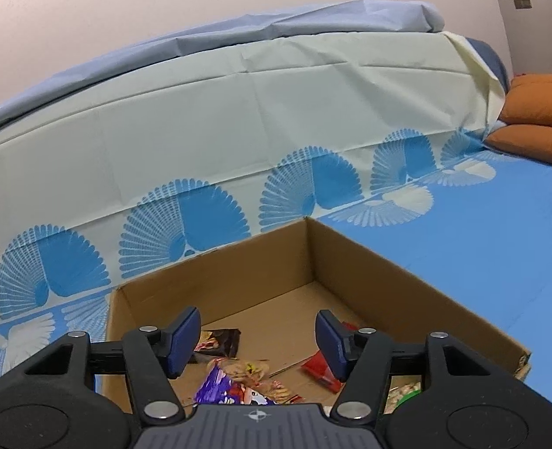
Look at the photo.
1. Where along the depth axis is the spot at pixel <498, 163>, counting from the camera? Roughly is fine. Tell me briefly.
Maybe 84 cm.
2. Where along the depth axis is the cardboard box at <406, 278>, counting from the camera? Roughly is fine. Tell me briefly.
Maybe 28 cm.
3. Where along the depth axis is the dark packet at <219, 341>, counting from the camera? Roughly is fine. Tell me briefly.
Maybe 37 cm.
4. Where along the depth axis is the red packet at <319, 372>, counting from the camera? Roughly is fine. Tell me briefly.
Maybe 31 cm.
